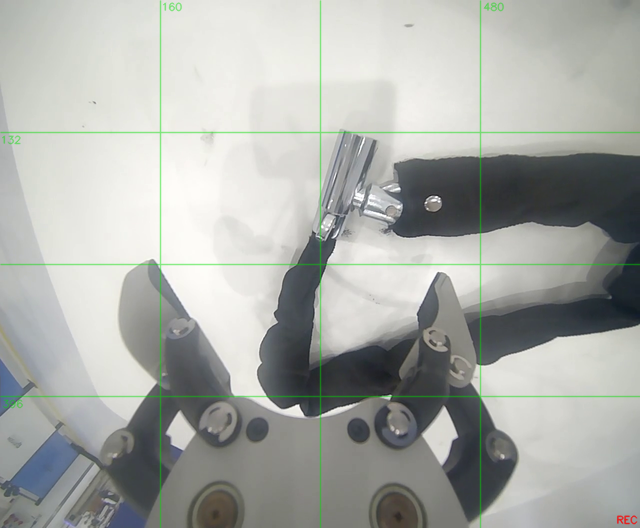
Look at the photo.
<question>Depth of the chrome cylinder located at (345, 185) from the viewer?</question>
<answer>0.111 m.</answer>
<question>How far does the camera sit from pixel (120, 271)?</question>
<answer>0.207 m.</answer>
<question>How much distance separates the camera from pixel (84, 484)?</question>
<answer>3.078 m.</answer>
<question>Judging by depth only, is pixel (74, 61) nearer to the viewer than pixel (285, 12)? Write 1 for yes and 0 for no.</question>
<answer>0</answer>
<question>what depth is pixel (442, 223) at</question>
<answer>0.114 m.</answer>
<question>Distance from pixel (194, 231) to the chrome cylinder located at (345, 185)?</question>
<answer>0.114 m.</answer>
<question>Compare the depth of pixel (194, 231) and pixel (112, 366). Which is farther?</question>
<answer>Pixel (112, 366).</answer>
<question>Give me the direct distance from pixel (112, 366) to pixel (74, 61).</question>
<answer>0.342 m.</answer>
